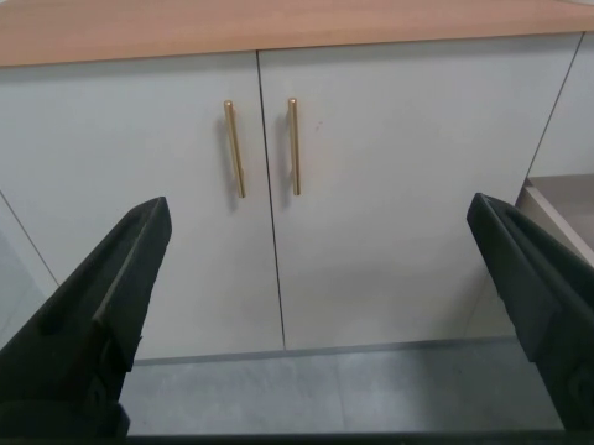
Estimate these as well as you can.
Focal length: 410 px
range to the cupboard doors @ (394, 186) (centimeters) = 64.9
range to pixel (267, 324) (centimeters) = 86.1
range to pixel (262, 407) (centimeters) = 93.4
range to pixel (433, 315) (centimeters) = 87.9
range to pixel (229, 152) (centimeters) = 59.1
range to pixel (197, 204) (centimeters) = 64.5
